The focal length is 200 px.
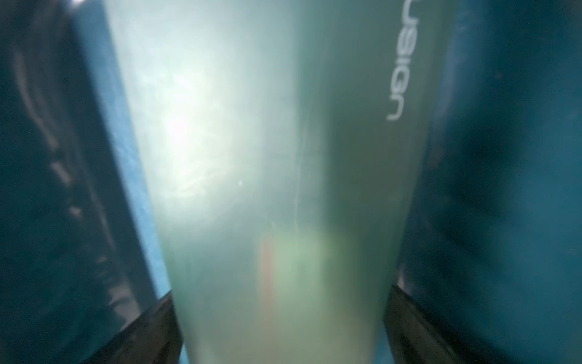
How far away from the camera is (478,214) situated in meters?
0.066

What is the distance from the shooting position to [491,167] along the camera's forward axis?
2.40 inches

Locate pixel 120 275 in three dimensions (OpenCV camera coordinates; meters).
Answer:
(-0.076, 0.040, 0.093)

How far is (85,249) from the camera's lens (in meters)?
0.082

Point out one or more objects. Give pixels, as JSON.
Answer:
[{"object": "dark green pencil case", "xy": [283, 142]}]

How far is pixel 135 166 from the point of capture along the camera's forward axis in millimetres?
78

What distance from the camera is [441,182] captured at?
76 mm

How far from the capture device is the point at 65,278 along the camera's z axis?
0.077 m

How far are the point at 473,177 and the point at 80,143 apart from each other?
0.135m

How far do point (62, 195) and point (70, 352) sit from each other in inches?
2.26

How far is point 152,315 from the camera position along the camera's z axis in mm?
74

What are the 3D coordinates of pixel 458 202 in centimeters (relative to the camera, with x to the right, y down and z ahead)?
(6.0, 0.7, 7.1)

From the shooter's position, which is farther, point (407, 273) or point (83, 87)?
point (407, 273)

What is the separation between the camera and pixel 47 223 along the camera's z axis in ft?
0.234

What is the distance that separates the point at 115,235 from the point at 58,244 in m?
0.016

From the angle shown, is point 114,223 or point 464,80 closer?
point 464,80
